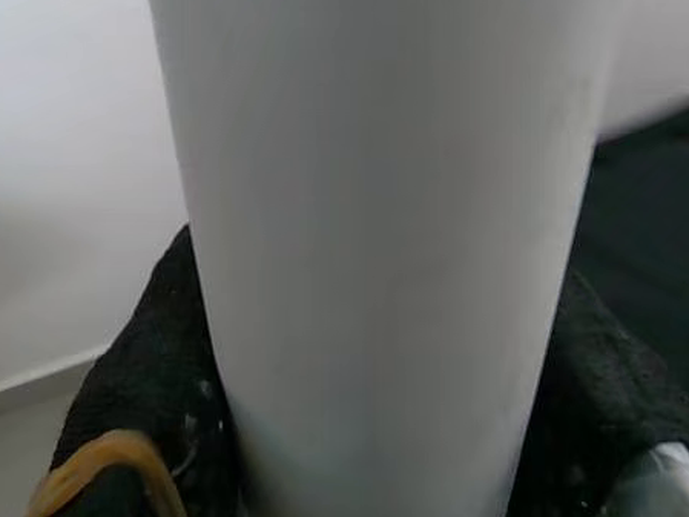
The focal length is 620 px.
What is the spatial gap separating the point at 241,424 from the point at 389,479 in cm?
1.5

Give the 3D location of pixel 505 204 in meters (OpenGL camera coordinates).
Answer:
(0.016, 0.005, -0.063)

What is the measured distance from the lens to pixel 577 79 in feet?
0.194

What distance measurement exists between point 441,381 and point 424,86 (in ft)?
0.088

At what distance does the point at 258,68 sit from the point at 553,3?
0.086ft

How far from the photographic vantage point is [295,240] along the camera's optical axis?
2.49 inches

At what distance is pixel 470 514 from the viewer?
66 mm

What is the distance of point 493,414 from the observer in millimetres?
61

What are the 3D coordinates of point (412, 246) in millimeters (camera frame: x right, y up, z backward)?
(7, 1, -62)

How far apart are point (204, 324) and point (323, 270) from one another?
1.5cm

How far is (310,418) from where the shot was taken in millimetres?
59

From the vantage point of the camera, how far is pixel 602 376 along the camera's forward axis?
64 millimetres

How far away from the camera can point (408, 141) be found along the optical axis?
0.058 m

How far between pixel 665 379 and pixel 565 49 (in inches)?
1.37

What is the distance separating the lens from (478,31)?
5.3cm

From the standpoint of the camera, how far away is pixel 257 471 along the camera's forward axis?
2.59 inches

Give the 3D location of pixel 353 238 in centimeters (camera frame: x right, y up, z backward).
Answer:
(0.1, 0.2, -6.2)
